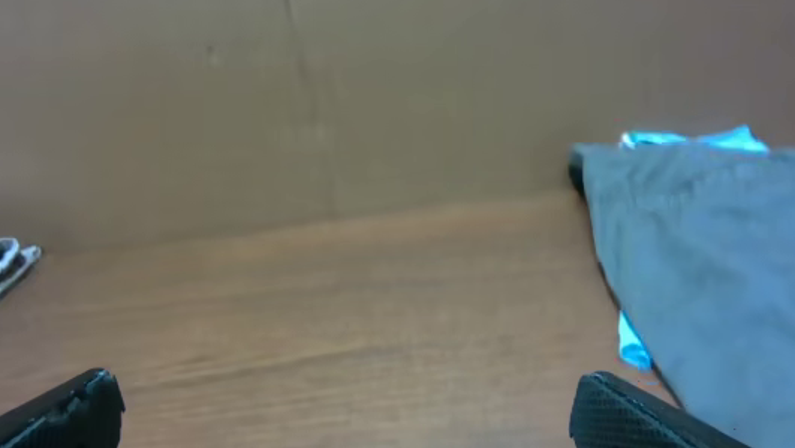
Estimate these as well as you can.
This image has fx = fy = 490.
Please say if the grey garment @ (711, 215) is on the left or right of the tool.
(1) right
(2) left
1

how far ahead along the gripper direction is the grey garment
(1) 113 mm
(2) 484 mm
(3) 298 mm
(4) 183 mm
3

